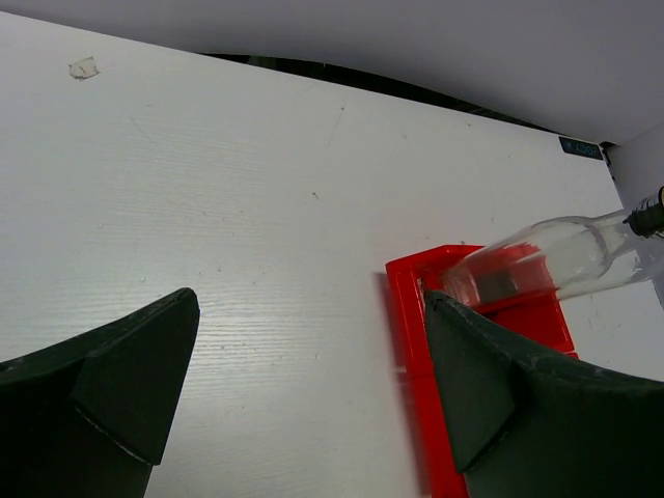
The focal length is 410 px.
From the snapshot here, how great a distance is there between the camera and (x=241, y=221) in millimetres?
414

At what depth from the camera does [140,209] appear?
379mm

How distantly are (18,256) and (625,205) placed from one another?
0.93 metres

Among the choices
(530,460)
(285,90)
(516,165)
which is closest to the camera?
(530,460)

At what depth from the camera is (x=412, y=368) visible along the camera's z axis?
0.40 metres

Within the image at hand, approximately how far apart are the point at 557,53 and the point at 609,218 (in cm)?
39.8

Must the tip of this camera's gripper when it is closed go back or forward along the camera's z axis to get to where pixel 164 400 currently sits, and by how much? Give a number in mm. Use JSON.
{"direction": "back", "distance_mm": 31}

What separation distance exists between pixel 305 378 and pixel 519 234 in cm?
22.7

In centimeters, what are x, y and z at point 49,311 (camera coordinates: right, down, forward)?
(-22.0, 4.7, 32.3)

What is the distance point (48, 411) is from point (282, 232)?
36.2cm

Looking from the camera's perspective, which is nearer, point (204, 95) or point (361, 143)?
point (204, 95)

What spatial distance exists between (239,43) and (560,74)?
466 millimetres

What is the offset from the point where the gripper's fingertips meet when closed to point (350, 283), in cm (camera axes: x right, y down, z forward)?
(3.3, 1.6, 29.0)

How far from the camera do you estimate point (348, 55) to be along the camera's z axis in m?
0.54

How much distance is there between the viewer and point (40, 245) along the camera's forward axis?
33.6cm

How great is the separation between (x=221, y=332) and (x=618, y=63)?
66.0 cm

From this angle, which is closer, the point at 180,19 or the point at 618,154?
the point at 180,19

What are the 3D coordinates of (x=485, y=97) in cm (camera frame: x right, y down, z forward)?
(25.3, -24.5, 63.6)

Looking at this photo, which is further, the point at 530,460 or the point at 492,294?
the point at 492,294

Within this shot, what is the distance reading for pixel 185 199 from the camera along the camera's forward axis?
1.309ft

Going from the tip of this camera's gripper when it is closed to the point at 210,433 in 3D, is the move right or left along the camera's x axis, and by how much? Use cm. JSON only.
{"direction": "left", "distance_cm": 9.0}

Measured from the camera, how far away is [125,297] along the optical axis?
0.35 metres

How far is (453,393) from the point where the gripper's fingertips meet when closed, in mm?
59

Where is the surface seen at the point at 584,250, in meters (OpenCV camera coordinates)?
(0.188, -0.002, 0.291)

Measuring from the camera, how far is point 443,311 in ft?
0.41

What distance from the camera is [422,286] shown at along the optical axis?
430 millimetres

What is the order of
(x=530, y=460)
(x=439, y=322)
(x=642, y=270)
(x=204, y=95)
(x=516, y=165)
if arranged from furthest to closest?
(x=516, y=165)
(x=204, y=95)
(x=642, y=270)
(x=439, y=322)
(x=530, y=460)
